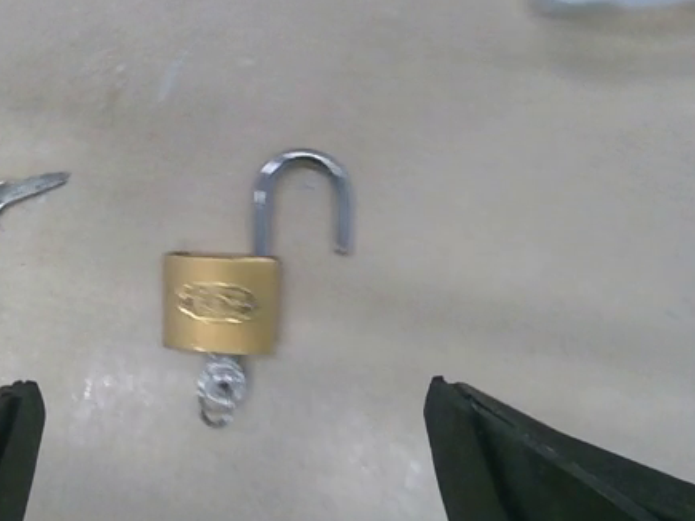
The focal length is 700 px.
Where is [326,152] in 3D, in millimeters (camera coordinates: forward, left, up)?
(222, 7, 34)

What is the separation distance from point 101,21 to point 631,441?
216 millimetres

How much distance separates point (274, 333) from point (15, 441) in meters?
0.11

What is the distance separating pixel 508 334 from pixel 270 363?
0.251ft

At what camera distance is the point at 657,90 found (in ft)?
0.71

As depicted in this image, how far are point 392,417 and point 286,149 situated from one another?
0.308 ft

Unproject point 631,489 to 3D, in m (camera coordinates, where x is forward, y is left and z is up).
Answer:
(0.090, -0.034, -0.028)

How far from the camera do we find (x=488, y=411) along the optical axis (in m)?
0.12

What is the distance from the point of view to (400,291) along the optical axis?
22.7 centimetres

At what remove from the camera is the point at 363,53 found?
218mm

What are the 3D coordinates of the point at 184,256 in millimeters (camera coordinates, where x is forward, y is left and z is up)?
(219, 53, 1)

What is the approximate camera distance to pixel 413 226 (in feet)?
0.73

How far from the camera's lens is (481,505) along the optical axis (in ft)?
0.40

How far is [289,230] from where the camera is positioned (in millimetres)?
225

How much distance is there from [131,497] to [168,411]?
0.04 m

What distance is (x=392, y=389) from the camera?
23.0 cm

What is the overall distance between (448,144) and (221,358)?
0.10 meters

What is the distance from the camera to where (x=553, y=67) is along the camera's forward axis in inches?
8.57
